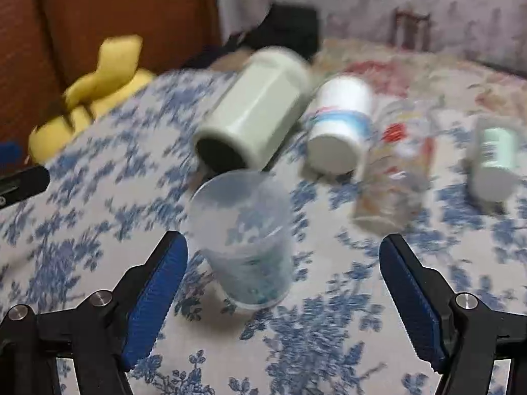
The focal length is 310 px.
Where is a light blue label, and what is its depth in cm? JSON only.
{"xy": [361, 122], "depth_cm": 28.7}
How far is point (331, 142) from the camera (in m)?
0.276
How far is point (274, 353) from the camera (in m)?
0.170
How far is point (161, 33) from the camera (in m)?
1.085
